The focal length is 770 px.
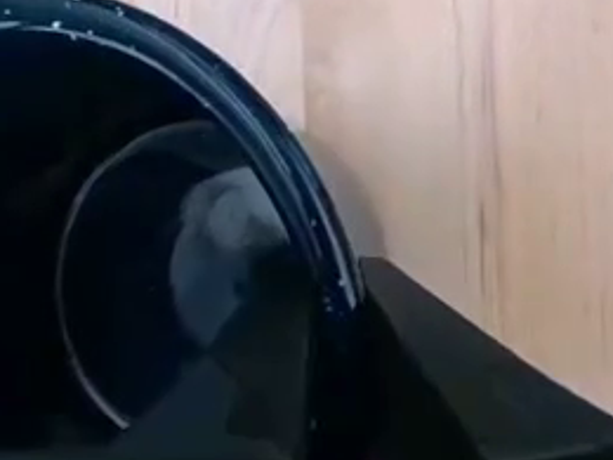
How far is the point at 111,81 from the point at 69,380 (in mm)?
68

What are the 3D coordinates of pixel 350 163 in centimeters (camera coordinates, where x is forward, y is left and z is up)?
(17.9, -1.0, 1.6)

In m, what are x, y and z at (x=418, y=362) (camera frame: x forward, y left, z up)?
(0.075, -0.011, -0.012)

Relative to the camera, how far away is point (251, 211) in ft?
0.518

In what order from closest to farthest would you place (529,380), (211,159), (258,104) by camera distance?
(529,380), (258,104), (211,159)

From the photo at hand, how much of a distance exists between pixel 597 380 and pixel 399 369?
109 millimetres

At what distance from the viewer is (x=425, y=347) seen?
0.079 metres

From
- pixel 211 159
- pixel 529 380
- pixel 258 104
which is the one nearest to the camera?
pixel 529 380

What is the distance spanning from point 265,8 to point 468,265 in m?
0.077

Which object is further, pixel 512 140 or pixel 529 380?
pixel 512 140

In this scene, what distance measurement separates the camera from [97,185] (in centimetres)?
16.2

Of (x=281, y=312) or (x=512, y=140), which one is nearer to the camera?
(x=281, y=312)

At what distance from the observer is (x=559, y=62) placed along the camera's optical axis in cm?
16.9

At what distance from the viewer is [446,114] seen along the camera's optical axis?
0.570ft

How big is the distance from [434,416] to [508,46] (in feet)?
0.398

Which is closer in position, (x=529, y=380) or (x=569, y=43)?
(x=529, y=380)

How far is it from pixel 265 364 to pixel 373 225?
0.107 m

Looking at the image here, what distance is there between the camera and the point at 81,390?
0.537ft

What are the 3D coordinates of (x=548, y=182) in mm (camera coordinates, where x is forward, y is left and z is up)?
(171, -53, 11)

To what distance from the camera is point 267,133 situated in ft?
0.309

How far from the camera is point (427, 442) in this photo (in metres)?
0.070

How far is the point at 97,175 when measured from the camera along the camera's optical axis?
161mm

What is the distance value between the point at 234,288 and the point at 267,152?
7.0 cm
